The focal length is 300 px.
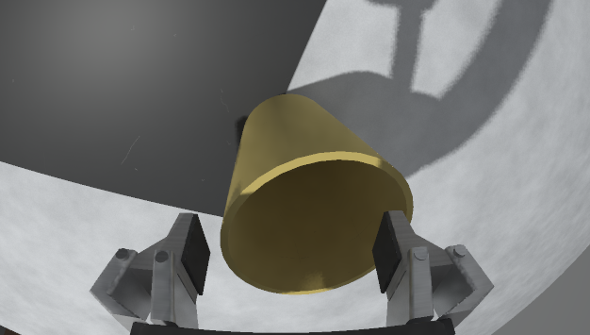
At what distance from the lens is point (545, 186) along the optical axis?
282 mm

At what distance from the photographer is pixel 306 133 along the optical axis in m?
0.107

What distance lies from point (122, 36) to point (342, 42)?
12.1 cm

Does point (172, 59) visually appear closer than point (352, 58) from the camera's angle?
Yes

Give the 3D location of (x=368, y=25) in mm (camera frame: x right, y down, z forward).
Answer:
(42, -82, 156)

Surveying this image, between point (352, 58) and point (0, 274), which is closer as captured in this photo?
point (352, 58)

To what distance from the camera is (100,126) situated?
0.155m

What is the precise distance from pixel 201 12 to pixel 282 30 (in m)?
0.044

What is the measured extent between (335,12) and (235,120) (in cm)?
8.4

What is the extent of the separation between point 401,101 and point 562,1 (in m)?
0.187

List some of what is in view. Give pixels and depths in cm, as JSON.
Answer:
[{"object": "cup", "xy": [307, 203], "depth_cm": 17.3}]

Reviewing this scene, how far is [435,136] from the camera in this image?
0.682 ft

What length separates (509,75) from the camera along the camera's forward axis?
0.188 m

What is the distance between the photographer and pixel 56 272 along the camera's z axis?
21.7cm

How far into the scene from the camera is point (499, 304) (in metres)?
0.484

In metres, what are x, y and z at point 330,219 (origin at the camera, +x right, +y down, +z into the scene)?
(0.019, 0.028, 0.160)

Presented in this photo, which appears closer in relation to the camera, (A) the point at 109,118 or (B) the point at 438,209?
(A) the point at 109,118

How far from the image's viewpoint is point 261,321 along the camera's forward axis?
309mm
